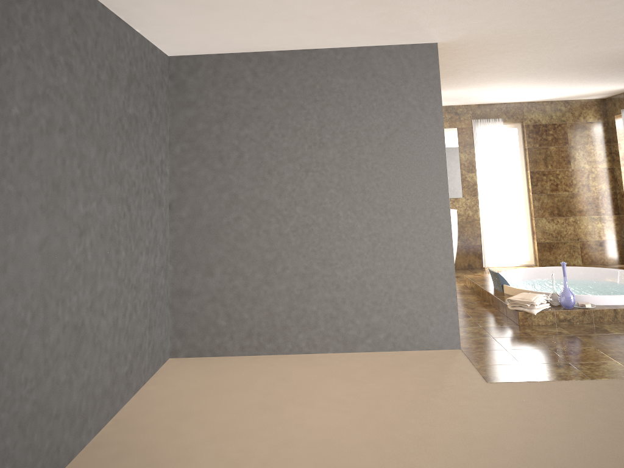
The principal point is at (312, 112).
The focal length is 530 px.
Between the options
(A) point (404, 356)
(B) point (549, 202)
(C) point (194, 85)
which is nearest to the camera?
(A) point (404, 356)

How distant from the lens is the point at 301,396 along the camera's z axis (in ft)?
11.0

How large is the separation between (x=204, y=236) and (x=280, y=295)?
79 centimetres

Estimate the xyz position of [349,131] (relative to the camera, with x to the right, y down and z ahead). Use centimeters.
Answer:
(32, 16, 444)

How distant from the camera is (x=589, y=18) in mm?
4007

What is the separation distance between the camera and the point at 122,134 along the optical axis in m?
3.50

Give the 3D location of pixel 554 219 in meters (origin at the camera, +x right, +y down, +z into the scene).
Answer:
(3.67, 1.61, 7.97)

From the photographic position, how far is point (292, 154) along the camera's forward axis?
4.43m

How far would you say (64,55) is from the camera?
2777 mm

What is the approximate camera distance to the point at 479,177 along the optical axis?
8.05 metres

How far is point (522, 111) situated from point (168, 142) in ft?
19.2

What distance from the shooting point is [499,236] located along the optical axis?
313 inches

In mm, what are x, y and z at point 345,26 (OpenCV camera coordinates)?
(249, -648, 3951)

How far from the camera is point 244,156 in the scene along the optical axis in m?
4.44

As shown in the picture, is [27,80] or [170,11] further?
[170,11]

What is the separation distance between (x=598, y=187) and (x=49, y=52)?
794cm

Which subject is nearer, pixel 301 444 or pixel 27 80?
pixel 27 80

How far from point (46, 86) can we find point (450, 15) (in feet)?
8.74

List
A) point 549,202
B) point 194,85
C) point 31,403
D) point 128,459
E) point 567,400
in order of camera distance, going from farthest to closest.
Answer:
1. point 549,202
2. point 194,85
3. point 567,400
4. point 128,459
5. point 31,403

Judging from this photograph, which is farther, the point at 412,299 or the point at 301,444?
the point at 412,299

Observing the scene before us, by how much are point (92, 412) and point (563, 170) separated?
7.26 m

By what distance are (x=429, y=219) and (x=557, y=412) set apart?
1.62m

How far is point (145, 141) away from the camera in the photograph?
154 inches
